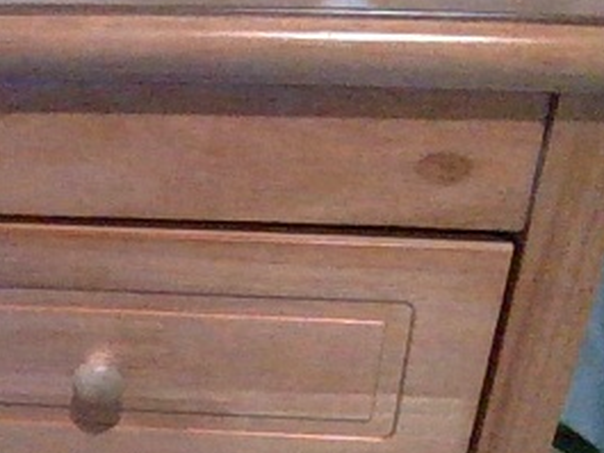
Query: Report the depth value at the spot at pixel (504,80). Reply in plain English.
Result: The picture puts the spot at pixel (504,80) at a depth of 0.377 m.
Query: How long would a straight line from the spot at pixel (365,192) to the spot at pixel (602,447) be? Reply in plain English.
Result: The spot at pixel (365,192) and the spot at pixel (602,447) sit about 0.587 m from each other.
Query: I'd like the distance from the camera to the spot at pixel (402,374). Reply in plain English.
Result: The spot at pixel (402,374) appears at a camera distance of 0.451 m.
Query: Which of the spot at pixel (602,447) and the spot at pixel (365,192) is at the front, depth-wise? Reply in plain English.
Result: Of the two, the spot at pixel (602,447) and the spot at pixel (365,192), the one nearest the camera is the spot at pixel (365,192).
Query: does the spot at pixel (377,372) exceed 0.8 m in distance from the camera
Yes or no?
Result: No.
